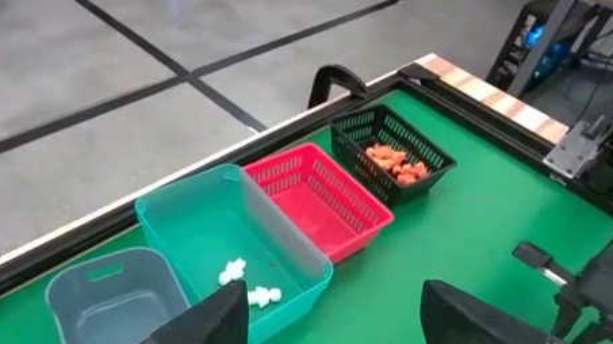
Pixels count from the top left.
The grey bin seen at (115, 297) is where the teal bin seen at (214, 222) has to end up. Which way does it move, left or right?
Left.

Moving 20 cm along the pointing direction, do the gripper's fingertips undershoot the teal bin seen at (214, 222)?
Yes.

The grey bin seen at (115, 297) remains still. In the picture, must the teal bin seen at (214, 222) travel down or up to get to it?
Down.

